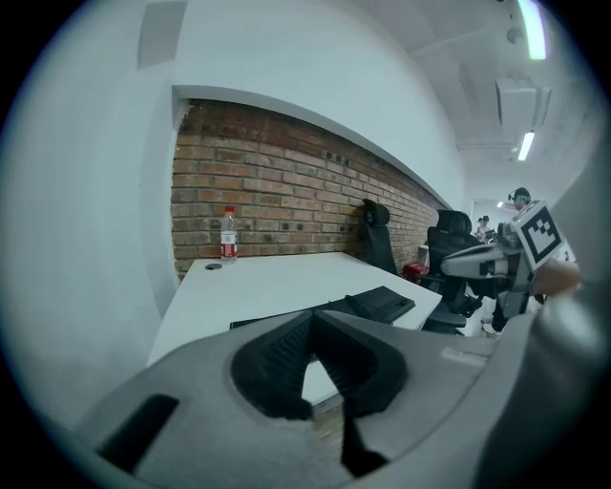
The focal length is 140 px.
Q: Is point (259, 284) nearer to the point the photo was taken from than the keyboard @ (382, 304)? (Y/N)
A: N.
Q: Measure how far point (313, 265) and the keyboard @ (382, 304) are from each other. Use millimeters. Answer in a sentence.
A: The real-world distance between point (313, 265) and the keyboard @ (382, 304) is approximately 348mm.
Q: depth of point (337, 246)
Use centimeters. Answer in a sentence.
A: Point (337, 246) has a depth from the camera of 88.6cm.
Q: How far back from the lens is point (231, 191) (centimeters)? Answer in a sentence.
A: The distance from the camera to point (231, 191) is 54.3cm.
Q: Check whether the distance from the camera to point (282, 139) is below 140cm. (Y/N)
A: Y.
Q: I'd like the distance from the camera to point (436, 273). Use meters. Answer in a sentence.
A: Point (436, 273) sits 1.006m from the camera.
